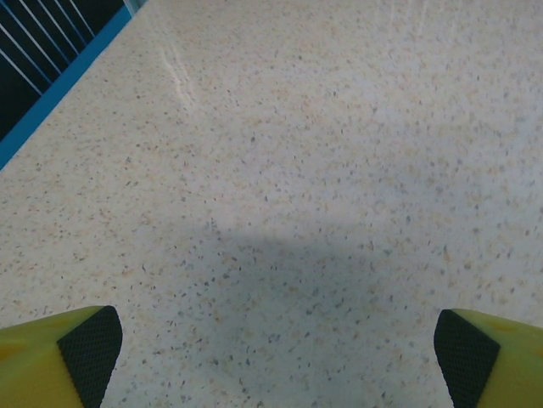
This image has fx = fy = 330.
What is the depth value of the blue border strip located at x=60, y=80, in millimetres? 377 mm
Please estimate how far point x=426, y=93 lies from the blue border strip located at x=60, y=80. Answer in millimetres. 388 mm
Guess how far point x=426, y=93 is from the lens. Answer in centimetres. 25.2 cm
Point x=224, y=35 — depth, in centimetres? 35.3 cm
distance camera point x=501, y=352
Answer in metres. 0.066 m
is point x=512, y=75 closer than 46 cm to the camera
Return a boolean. true
